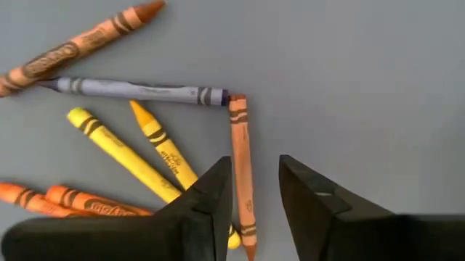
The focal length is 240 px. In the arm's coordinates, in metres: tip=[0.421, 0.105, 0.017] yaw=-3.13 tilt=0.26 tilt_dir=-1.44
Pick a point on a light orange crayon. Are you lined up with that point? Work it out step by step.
Light orange crayon: pixel (240, 152)
Going straight down, the gripper lands at: (254, 168)
Offset right in the image ≈ -0.007 m
Offset up in the image ≈ 0.008 m
Image right, in the arm's axes = (cos(yaw), sin(yaw)) = (cos(-3.13), sin(-3.13)) = (-1.000, -0.012)
Image up, in the arm's axes = (-sin(yaw), cos(yaw)) = (0.012, -1.000)
Move = offset right * image right + offset up * image up = -0.007 * (-1.000, -0.012) + 0.008 * (0.012, -1.000) = (0.007, -0.008) m
New position = tip + move = (0.421, 0.105) + (0.007, -0.008) = (0.428, 0.097) m
Length of the move = sqrt(0.007^2 + (-0.008)^2) = 0.011 m
Lined up (within 0.02 m)? 0.011 < 0.02, so yes
